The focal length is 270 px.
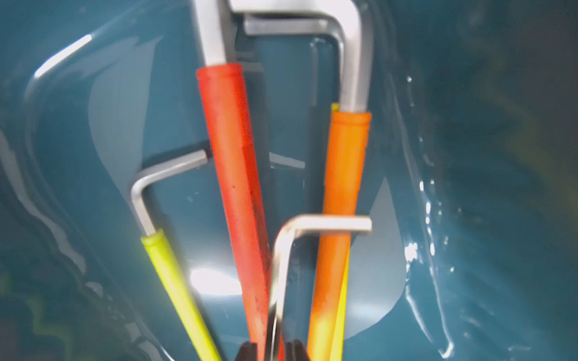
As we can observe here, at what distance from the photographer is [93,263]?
10.4cm

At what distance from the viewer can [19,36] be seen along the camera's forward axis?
0.245ft

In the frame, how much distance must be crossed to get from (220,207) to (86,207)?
5.0 centimetres

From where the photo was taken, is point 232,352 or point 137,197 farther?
point 232,352

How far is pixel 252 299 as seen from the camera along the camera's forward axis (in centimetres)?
10.5

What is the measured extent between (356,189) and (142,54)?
0.080 meters

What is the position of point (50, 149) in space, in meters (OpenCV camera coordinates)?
(-0.082, -0.010, 0.090)

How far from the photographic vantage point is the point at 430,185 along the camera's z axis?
109 mm

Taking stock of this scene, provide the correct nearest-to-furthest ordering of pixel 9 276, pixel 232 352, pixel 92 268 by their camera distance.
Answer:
pixel 9 276
pixel 92 268
pixel 232 352

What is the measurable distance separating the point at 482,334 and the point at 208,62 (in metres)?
0.150

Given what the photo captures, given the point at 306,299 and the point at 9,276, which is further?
the point at 306,299

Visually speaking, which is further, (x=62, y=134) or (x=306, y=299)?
(x=306, y=299)

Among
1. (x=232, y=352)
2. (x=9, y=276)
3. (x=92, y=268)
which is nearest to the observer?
(x=9, y=276)

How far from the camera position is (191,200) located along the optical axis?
0.104 meters

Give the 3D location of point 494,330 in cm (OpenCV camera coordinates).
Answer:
(8.4, 5.7, 11.4)

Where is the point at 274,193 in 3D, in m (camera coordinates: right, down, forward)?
(-0.006, 0.005, 0.107)

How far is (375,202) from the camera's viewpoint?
11.3 cm

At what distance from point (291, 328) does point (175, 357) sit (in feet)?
0.187

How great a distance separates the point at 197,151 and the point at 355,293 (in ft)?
0.295

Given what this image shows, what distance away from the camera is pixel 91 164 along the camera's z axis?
94 millimetres

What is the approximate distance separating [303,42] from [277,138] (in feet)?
0.100

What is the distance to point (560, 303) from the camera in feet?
0.272

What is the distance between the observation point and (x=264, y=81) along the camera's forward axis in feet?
0.306
